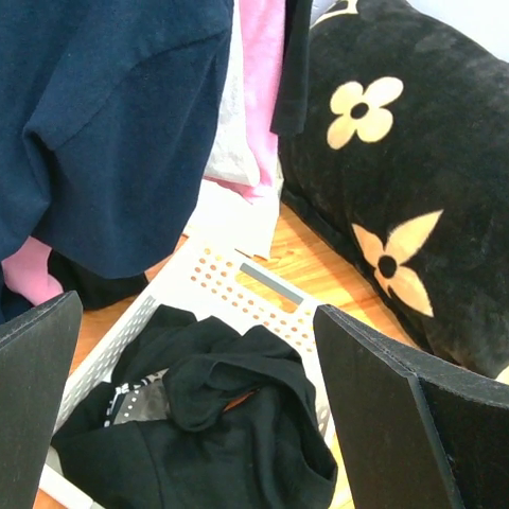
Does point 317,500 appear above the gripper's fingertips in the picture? No.
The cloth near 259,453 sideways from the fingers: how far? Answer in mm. 47 mm right.
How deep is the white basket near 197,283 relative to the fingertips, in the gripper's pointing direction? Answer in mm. Approximately 220 mm.
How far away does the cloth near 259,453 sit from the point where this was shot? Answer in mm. Approximately 315 mm.
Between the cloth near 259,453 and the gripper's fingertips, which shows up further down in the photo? The cloth near 259,453.
